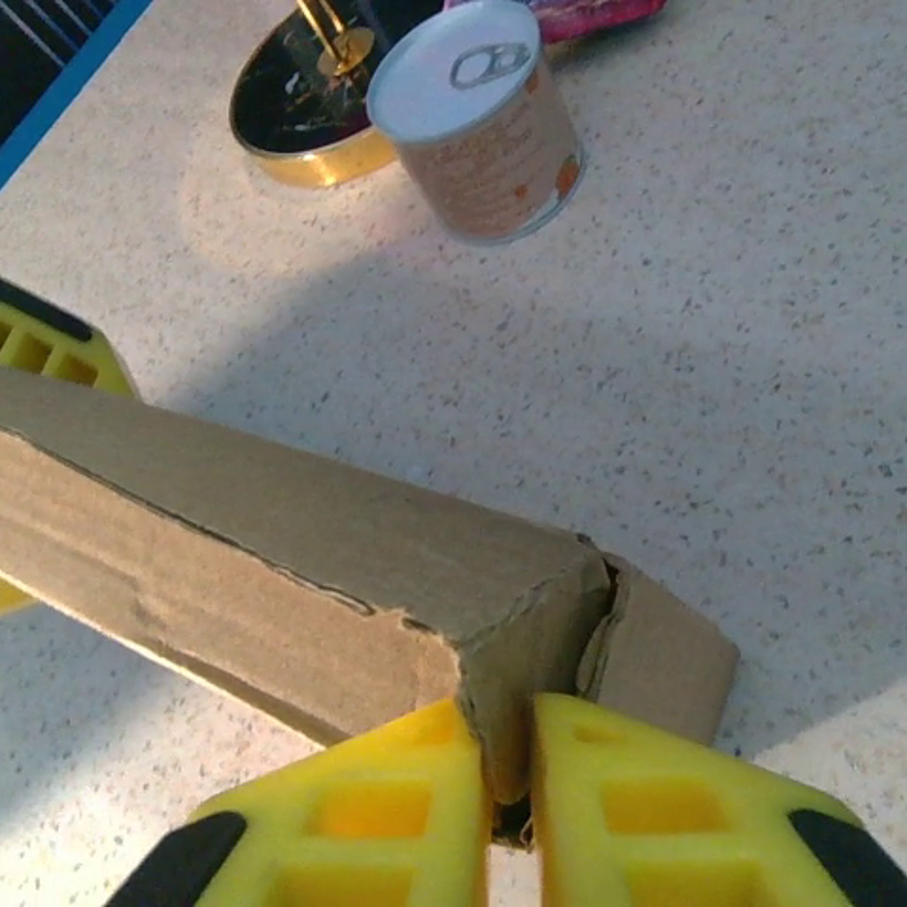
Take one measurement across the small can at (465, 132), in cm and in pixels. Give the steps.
Actual size: about 6.8 cm
Edges: (403, 164), (556, 87)
Apparent size = sqrt((556 - 403)^2 + (164 - 87)^2) = 171 px
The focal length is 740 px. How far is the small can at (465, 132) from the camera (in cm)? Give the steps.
Depth = focal length * actual size / apparent size = 740 * 6.8 / 171 = 29.4 cm
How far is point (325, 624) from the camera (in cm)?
9.9
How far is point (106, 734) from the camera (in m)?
0.294
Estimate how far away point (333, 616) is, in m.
0.098
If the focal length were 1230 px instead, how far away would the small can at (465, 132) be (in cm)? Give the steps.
Depth = focal length * actual size / apparent size = 1230 * 6.8 / 171 = 48.9 cm
